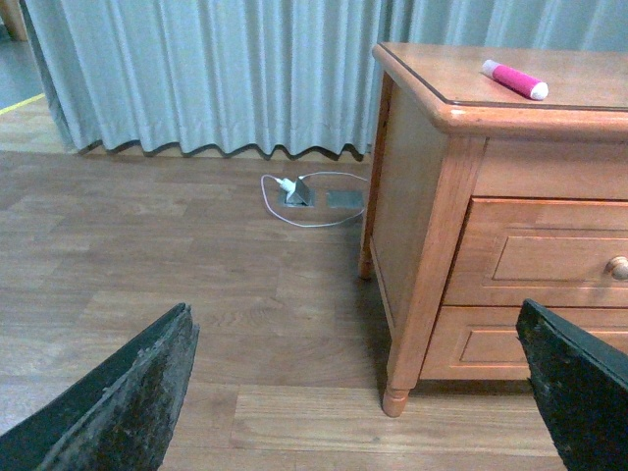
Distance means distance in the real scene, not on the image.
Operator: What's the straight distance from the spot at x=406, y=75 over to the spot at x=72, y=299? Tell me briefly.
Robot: Straight line: 845 millimeters.
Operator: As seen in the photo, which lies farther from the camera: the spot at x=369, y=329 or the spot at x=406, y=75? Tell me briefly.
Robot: the spot at x=369, y=329
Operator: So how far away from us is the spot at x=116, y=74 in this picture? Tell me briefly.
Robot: 1405 millimeters, roughly.
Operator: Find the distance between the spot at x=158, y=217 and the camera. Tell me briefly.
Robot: Its depth is about 1183 millimeters.
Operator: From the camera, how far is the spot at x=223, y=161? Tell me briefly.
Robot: Roughly 1557 millimeters.
